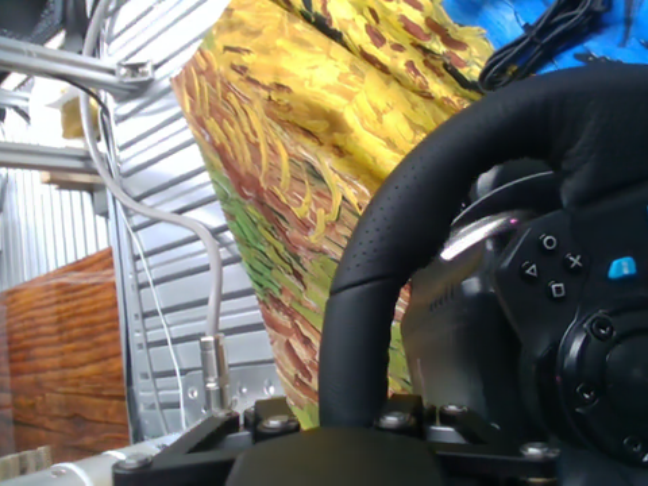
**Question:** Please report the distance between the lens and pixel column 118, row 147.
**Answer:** Close to 87 centimetres.

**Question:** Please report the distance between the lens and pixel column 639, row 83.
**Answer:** Close to 25 centimetres.

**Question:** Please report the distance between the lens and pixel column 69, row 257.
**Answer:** Close to 113 centimetres.

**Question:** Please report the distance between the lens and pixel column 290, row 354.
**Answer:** Close to 64 centimetres.

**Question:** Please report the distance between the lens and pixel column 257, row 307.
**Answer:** Close to 68 centimetres.

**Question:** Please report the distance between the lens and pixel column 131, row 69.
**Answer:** Close to 83 centimetres.

